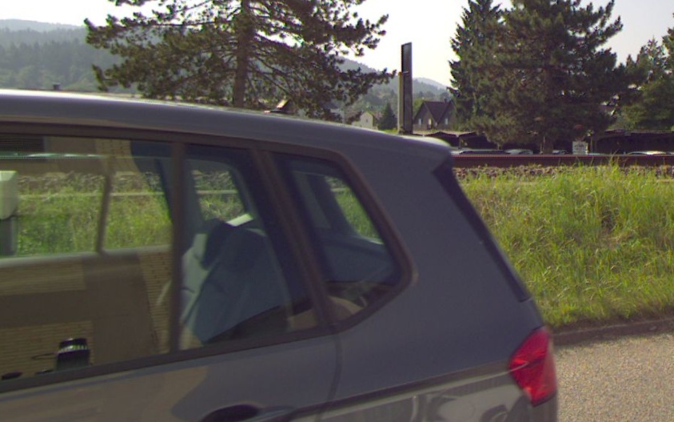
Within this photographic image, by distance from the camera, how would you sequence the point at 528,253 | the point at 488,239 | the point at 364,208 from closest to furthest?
the point at 364,208 → the point at 528,253 → the point at 488,239

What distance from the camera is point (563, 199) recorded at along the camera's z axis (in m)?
2.10

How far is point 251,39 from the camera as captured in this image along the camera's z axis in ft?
79.0

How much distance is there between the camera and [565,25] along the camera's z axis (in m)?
28.5

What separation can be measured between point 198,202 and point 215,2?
2452cm

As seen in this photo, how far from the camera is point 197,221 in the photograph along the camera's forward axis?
205cm

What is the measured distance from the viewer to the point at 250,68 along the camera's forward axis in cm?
2441

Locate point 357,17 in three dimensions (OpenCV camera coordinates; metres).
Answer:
(0.64, -5.73, 24.28)

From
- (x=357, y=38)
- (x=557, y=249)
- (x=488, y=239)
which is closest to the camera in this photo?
(x=557, y=249)

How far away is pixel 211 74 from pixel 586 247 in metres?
22.9

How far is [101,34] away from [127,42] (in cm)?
105

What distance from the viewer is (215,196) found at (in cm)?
213

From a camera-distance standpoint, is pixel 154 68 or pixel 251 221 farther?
pixel 154 68

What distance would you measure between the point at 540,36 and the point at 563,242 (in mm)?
26609

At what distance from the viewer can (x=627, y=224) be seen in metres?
2.10

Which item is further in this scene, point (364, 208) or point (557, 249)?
point (557, 249)

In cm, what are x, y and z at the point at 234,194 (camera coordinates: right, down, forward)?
(-25, -4, 205)

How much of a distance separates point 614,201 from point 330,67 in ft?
74.7

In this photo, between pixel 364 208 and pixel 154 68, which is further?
pixel 154 68

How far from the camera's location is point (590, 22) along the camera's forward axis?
1101 inches

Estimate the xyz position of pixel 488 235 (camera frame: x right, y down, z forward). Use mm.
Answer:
(583, 95, 3018)

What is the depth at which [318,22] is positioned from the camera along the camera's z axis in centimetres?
2181

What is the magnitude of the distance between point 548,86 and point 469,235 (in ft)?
90.1
